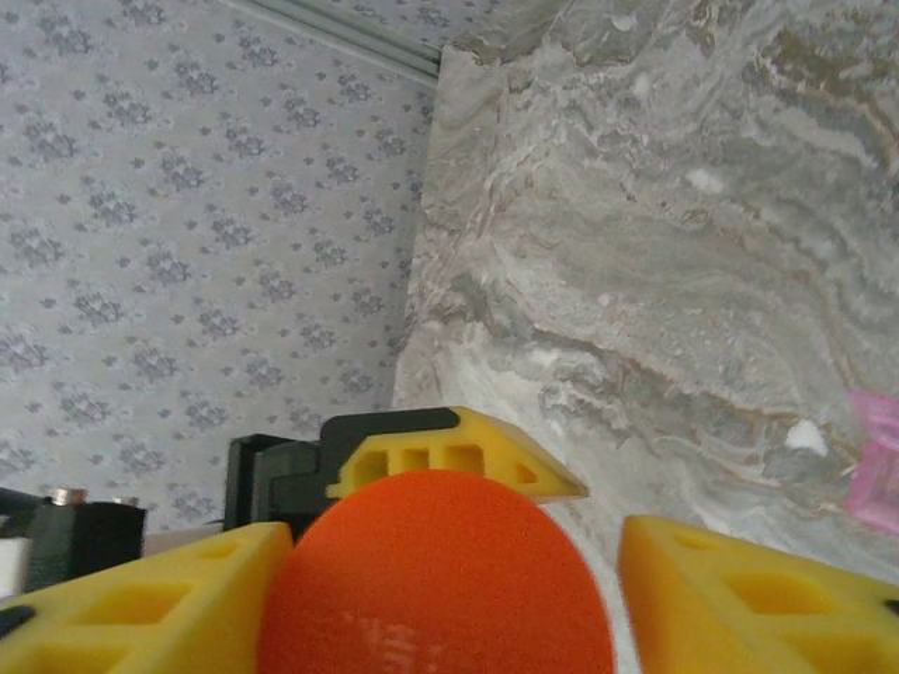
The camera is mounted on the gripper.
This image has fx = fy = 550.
- Where should a text box go to avoid covering the pink container seen at [873, 504], right or left?
- Left
- Imagine arms parked at each side of the frame. Which arm, left or right, would need to stretch less to reach the pink container seen at [873, 504]?
- Right
